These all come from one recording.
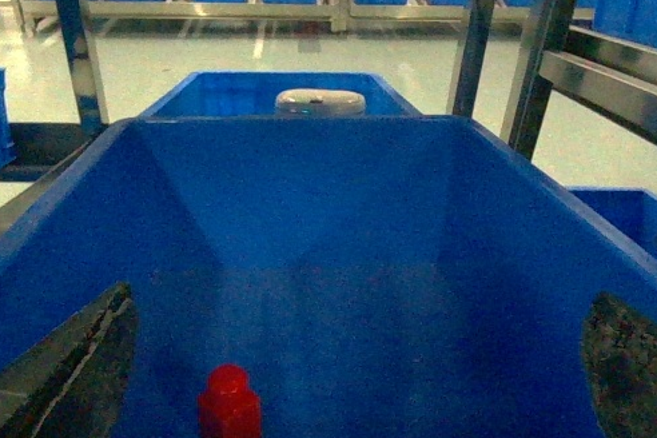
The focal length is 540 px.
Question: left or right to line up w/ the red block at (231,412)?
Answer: Left

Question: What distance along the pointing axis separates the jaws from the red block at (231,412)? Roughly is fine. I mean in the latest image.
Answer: 14 centimeters

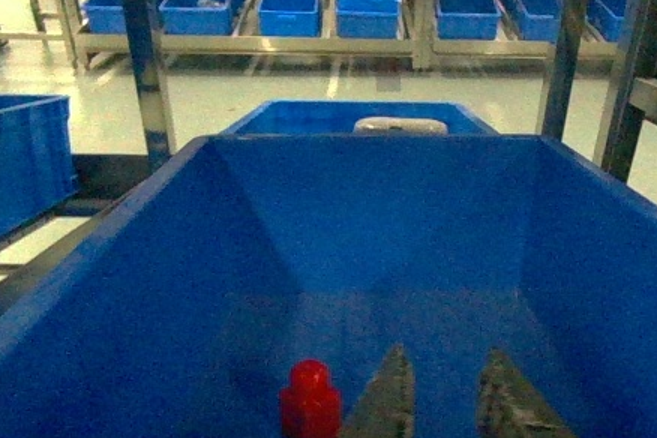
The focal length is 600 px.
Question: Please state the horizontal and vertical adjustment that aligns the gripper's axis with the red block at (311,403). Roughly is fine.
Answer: 6 centimeters left, 23 centimeters down

